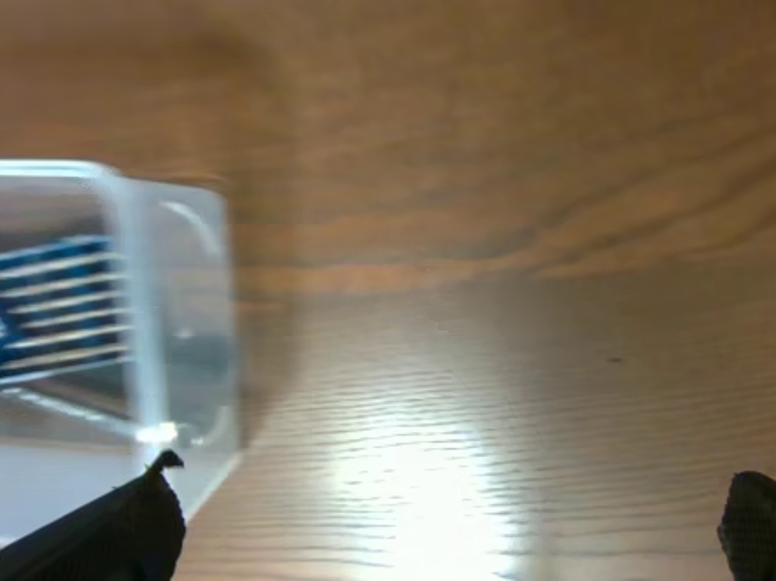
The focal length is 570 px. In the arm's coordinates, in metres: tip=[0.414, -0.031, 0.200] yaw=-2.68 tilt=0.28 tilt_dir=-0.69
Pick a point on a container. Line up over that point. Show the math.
Container: pixel (18, 448)
Where the gripper would land: (496, 309)
Offset right in the image ≈ -0.306 m
Offset up in the image ≈ -0.099 m
Image right, in the arm's axes = (cos(yaw), sin(yaw)) = (cos(-2.68), sin(-2.68)) = (-0.895, -0.445)
Image up, in the arm's axes = (-sin(yaw), cos(yaw)) = (0.445, -0.895)
Move = offset right * image right + offset up * image up = -0.306 * (-0.895, -0.445) + (-0.099) * (0.445, -0.895) = (0.230, 0.225) m
New position = tip + move = (0.414, -0.031) + (0.230, 0.225) = (0.644, 0.194) m
Distance to move = sqrt(0.230^2 + 0.225^2) = 0.322 m
Lined up already (within 0.02 m)? 0.322 >= 0.02, so no
